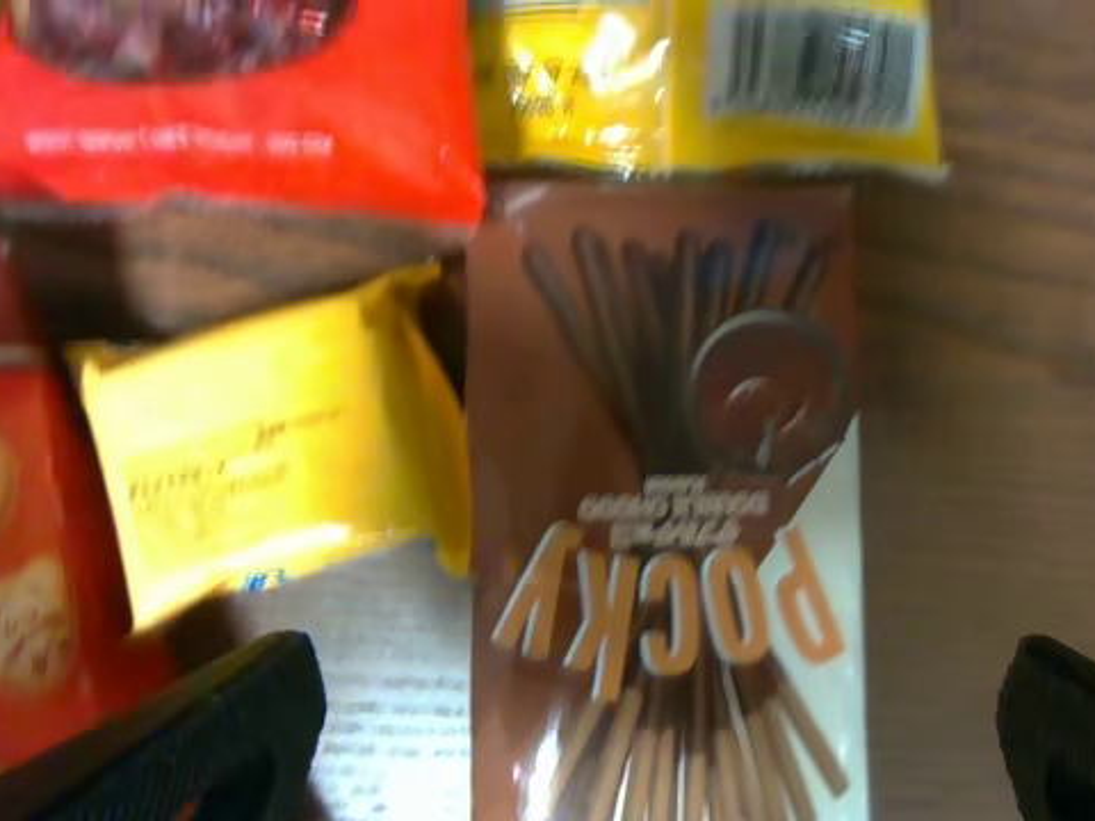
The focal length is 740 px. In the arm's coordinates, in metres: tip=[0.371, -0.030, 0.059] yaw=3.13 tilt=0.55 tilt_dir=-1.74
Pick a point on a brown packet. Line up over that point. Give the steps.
Brown packet: at (667, 603)
Going straight down, the gripper lands at: (630, 615)
Gap right in the image ≈ 0.007 m
Gap up in the image ≈ 0.002 m
Image right, in the arm's axes = (cos(yaw), sin(yaw)) = (cos(3.13), sin(3.13)) = (-1.000, 0.012)
Image up, in the arm's axes = (-sin(yaw), cos(yaw)) = (-0.012, -1.000)
Move = gap right * image right + gap up * image up = 0.007 * (-1.000, 0.012) + 0.002 * (-0.012, -1.000) = (-0.007, -0.002) m
Goal = tip + move = (0.371, -0.030) + (-0.007, -0.002) = (0.364, -0.032) m
Length of the move = sqrt((-0.007)^2 + (-0.002)^2) = 0.007 m
Lined up before moving (within 0.02 m)? 0.007 < 0.02, so yes
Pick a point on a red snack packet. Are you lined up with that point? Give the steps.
Red snack packet: at (272, 101)
Going straight down, the gripper lands at: (630, 615)
Gap right in the image ≈ -0.064 m
Gap up in the image ≈ 0.089 m
Image right, in the arm's axes = (cos(yaw), sin(yaw)) = (cos(3.13), sin(3.13)) = (-1.000, 0.012)
Image up, in the arm's axes = (-sin(yaw), cos(yaw)) = (-0.012, -1.000)
Move = gap right * image right + gap up * image up = -0.064 * (-1.000, 0.012) + 0.089 * (-0.012, -1.000) = (0.063, -0.090) m
Goal = tip + move = (0.371, -0.030) + (0.063, -0.090) = (0.434, -0.120) m
Length of the move = sqrt(0.063^2 + (-0.090)^2) = 0.110 m
Lined up (within 0.02 m)? 0.110 >= 0.02, so no
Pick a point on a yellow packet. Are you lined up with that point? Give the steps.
Yellow packet: at (281, 441)
Going straight down, the gripper lands at: (630, 615)
Gap right in the image ≈ -0.064 m
Gap up in the image ≈ 0.030 m
Image right, in the arm's axes = (cos(yaw), sin(yaw)) = (cos(3.13), sin(3.13)) = (-1.000, 0.012)
Image up, in the arm's axes = (-sin(yaw), cos(yaw)) = (-0.012, -1.000)
Move = gap right * image right + gap up * image up = -0.064 * (-1.000, 0.012) + 0.030 * (-0.012, -1.000) = (0.064, -0.031) m
Goal = tip + move = (0.371, -0.030) + (0.064, -0.031) = (0.435, -0.061) m
Length of the move = sqrt(0.064^2 + (-0.031)^2) = 0.071 m
Lined up (within 0.02 m)? 0.071 >= 0.02, so no
